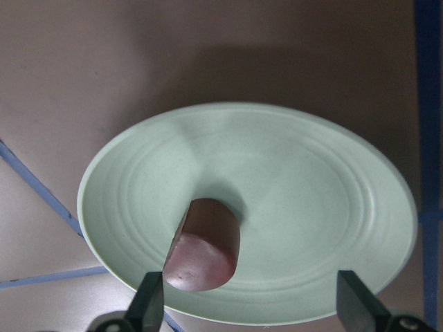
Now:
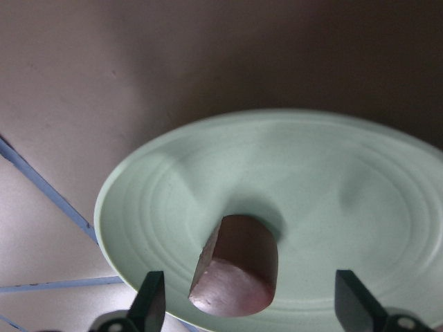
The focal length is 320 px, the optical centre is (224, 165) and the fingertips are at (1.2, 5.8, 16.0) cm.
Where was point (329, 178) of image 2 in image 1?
[279, 164]
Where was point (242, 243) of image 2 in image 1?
[207, 221]
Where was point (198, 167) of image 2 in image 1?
[169, 156]
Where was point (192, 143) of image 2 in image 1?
[163, 133]
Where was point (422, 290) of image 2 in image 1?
[364, 263]
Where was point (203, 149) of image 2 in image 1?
[172, 139]
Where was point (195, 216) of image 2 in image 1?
[168, 202]
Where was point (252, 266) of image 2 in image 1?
[216, 239]
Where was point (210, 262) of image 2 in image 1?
[179, 237]
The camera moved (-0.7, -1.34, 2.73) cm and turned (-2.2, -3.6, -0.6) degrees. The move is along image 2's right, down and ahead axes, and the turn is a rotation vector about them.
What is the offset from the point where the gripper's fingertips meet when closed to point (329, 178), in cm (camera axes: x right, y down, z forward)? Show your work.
Match in image 1: (279, 164)
Lens distortion: small
Without the rotation = (279, 164) rotated by (2.2, 3.6, 0.6) degrees = (300, 152)
Shift in x = 300 − 329 = -29 px
Pixels from centre = 300 − 224 = 76 px
Depth = (focal length × move right − pixels from centre × move ahead) / shift = (320 × (-0.7) − 76 × 2.73) / (-29) = (-224 − 207.48) / (-29) = -431.48 / (-29) = 14.9 cm
Right of the camera = (x − centre x) × depth / focal length = (329 − 224) × 14.9 / 320 = 4.9 cm
Down from the camera = (y − centre y) × depth / focal length = (178 − 165) × 14.9 / 320 = 0.6 cm
From the fingertips = (right, down, depth) − fingertips = (4.9, 0.6, 14.9) − (1.2, 5.8, 16.0) = (3.7, -5.2, -1.1) cm
Would closing now pinch that exact spot? no
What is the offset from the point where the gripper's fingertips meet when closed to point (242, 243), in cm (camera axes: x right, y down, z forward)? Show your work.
Match in image 1: (207, 221)
Lens distortion: small
Without the rotation = (207, 221) rotated by (2.2, 3.6, 0.6) degrees = (227, 208)
Shift in y = 208 − 243 = -35 px
Pixels from centre = 208 − 165 = 43 px
Depth = (focal length × move down − pixels from centre × move ahead) / shift = (320 × (-1.34) − 43 × 2.73) / (-35) = (-428.8 − 117.39) / (-35) = -546.19 / (-35) = 15.6 cm
Right of the camera = (x − centre x) × depth / focal length = (242 − 224) × 15.6 / 320 = 0.9 cm
Down from the camera = (y − centre y) × depth / focal length = (243 − 165) × 15.6 / 320 = 3.8 cm
From the fingertips = (right, down, depth) − fingertips = (0.9, 3.8, 15.6) − (1.2, 5.8, 16.0) = (-0.3, -2.0, -0.4) cm
Would closing now pinch that exact spot? no
